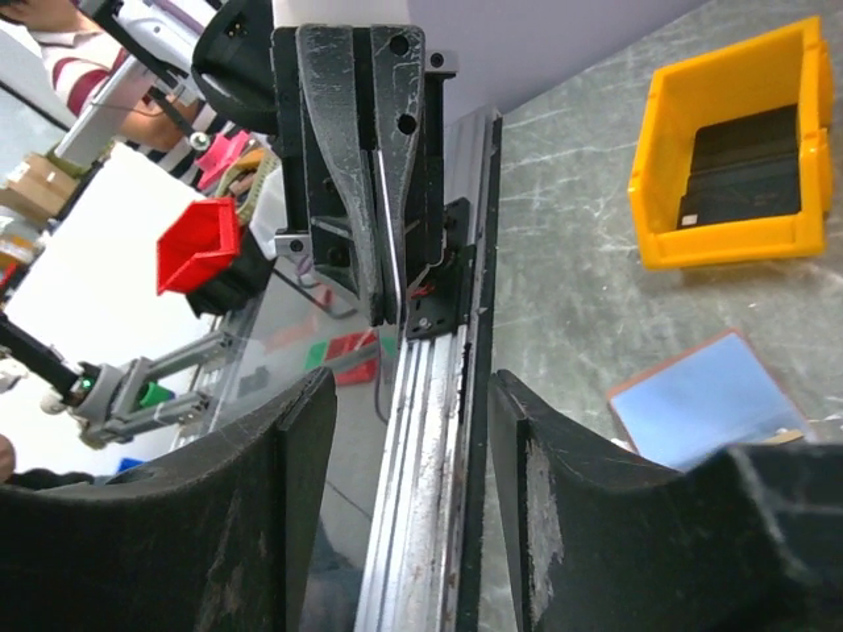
**Question:** how far ahead along the gripper direction is the yellow bin at 780,69
(Unit: millimeters)
**Answer:** 329 millimetres

